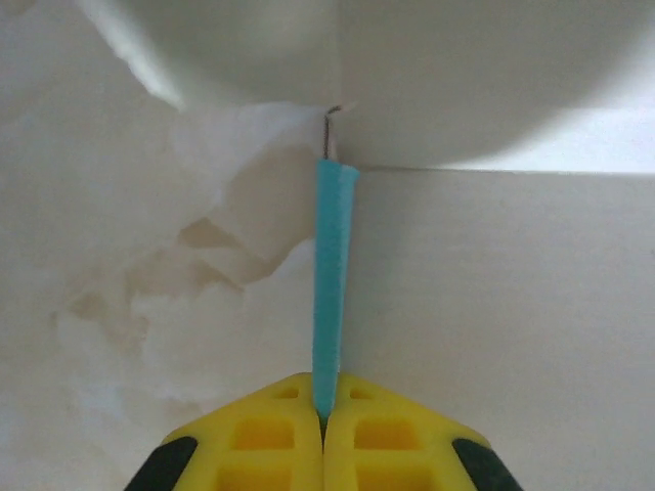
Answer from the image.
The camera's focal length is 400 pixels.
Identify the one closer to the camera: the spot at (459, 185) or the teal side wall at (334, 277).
The teal side wall at (334, 277)

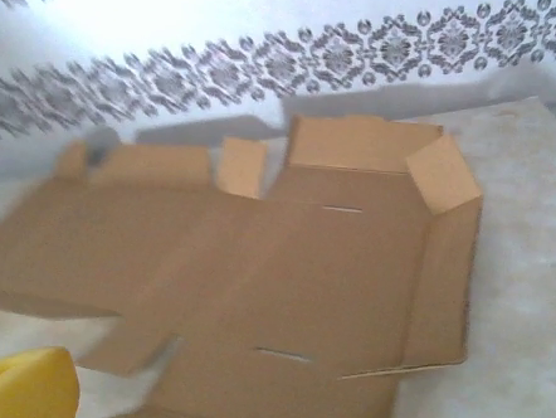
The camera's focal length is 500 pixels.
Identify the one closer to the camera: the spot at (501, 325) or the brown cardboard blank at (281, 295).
The spot at (501, 325)

